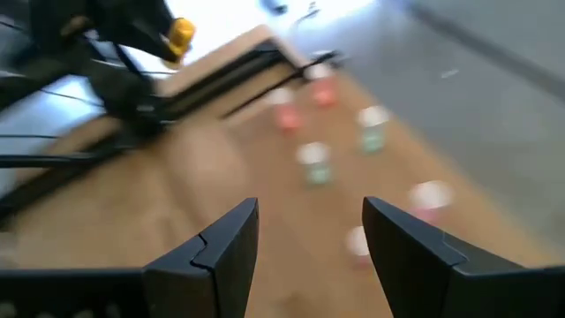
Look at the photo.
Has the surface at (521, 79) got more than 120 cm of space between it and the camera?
yes

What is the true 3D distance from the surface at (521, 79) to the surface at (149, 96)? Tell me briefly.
A string stretched from the surface at (521, 79) to the surface at (149, 96) would measure 184.7 cm.

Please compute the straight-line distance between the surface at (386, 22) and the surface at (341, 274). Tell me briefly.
The Euclidean distance from the surface at (386, 22) to the surface at (341, 274) measures 214.7 cm.

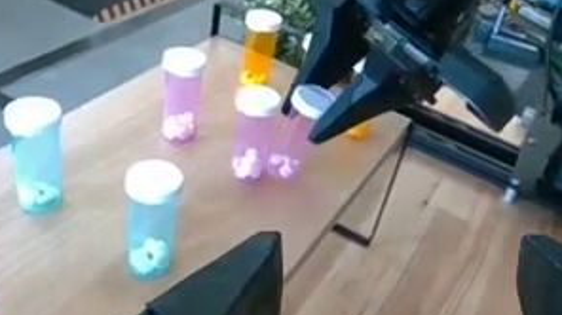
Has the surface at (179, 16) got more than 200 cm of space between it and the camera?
yes

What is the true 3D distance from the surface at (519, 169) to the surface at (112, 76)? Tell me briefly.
A string stretched from the surface at (519, 169) to the surface at (112, 76) would measure 189.2 cm.

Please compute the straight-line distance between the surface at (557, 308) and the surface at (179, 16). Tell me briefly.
The Euclidean distance from the surface at (557, 308) to the surface at (179, 16) measures 284.7 cm.

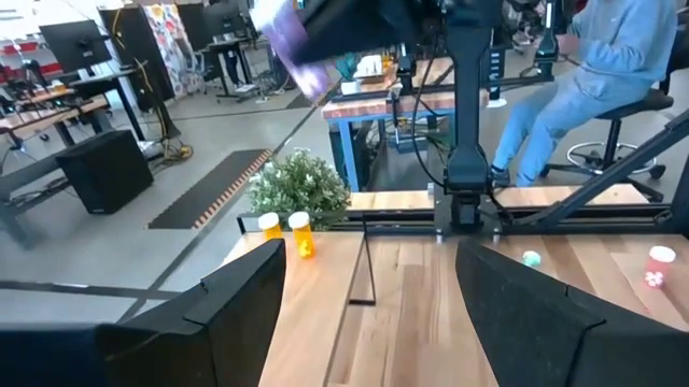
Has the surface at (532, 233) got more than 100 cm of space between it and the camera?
no

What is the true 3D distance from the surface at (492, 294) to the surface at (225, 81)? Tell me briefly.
A string stretched from the surface at (492, 294) to the surface at (225, 81) would measure 627.4 cm.

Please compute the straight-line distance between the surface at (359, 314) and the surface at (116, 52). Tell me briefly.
The Euclidean distance from the surface at (359, 314) to the surface at (116, 52) measures 449.3 cm.

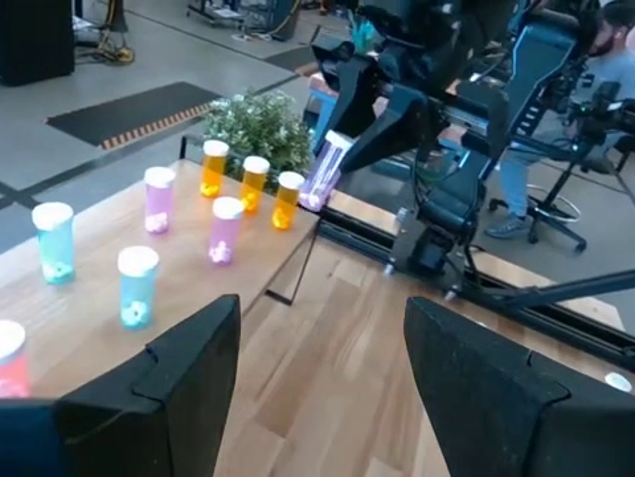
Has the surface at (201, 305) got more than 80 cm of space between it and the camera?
no

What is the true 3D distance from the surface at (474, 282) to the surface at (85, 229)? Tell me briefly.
A string stretched from the surface at (474, 282) to the surface at (85, 229) would measure 59.1 cm.

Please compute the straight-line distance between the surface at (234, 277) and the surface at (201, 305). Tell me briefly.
The Euclidean distance from the surface at (234, 277) to the surface at (201, 305) measures 4.8 cm.

